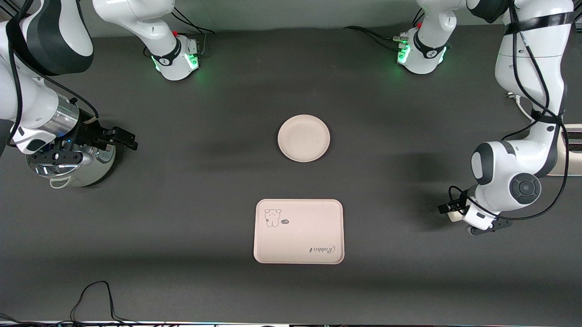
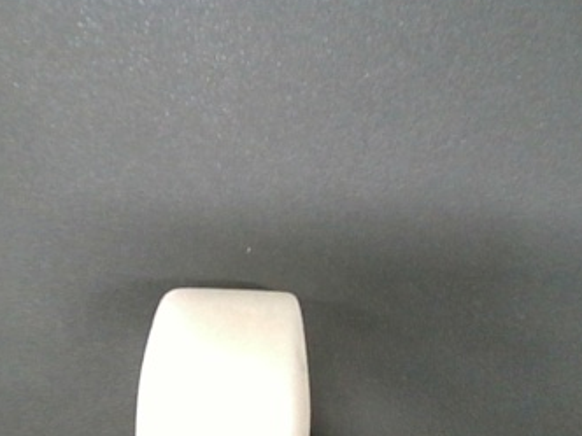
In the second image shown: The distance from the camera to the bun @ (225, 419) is 129 mm.
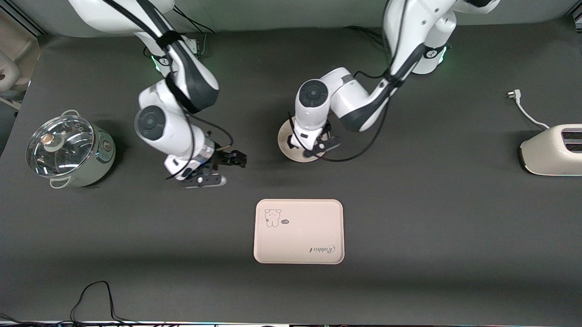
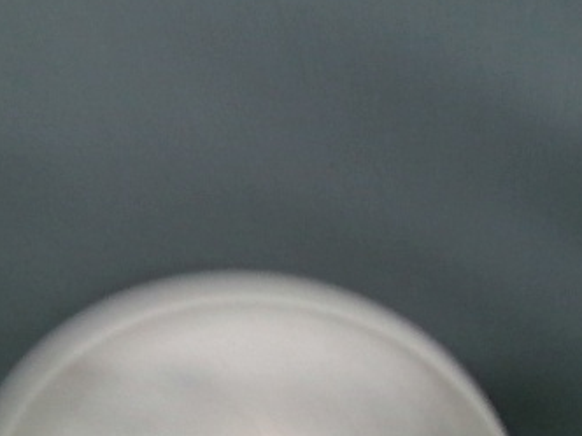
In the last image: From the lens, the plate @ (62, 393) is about 244 mm away.
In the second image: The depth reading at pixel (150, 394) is 132 mm.
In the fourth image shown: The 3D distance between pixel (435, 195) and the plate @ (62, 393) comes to 154 mm.
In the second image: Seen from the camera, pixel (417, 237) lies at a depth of 165 mm.
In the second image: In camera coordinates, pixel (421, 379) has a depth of 169 mm.
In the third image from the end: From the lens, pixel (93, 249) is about 168 mm away.
